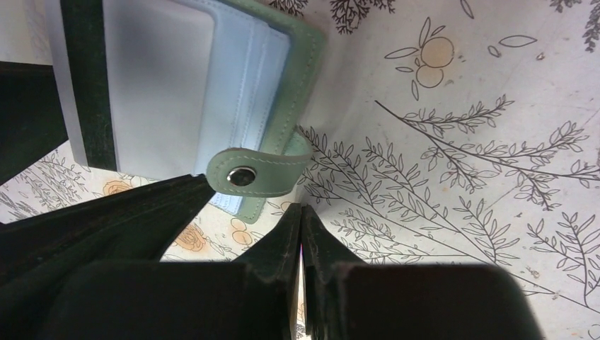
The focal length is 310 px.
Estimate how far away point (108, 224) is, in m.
0.082
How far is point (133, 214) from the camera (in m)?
0.087
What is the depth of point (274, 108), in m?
0.117
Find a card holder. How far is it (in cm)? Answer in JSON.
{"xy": [217, 111], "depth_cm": 12.1}
